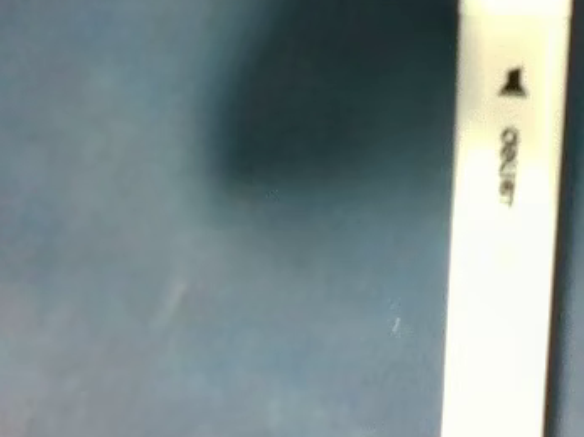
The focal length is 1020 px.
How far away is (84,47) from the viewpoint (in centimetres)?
18.4

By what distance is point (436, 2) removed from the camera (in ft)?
0.54

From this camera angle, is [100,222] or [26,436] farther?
[100,222]

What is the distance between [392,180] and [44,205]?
6.6 cm

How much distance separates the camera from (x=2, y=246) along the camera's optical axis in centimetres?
19.9

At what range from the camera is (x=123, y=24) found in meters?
0.18

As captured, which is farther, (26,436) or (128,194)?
(128,194)

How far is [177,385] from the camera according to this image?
0.649 ft

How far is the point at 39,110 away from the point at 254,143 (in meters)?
0.04

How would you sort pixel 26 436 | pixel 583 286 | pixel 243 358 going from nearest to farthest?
pixel 26 436 < pixel 583 286 < pixel 243 358

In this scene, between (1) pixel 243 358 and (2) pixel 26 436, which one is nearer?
(2) pixel 26 436

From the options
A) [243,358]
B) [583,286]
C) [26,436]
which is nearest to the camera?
[26,436]

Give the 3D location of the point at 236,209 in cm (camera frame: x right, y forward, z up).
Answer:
(-1.0, 18.5, 0.2)

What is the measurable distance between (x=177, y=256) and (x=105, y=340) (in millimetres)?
23

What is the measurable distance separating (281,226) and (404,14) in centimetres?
4.4

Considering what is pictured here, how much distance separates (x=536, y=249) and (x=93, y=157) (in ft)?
0.27

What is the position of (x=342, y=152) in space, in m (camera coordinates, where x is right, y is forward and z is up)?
(0.009, 0.177, 0.012)

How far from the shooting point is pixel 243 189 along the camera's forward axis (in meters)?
0.18

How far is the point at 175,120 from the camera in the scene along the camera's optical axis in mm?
183

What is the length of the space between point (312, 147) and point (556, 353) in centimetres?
5.5

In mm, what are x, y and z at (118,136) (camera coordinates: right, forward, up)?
(-31, 187, 15)

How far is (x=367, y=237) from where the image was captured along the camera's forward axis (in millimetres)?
180

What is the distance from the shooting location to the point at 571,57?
0.16m
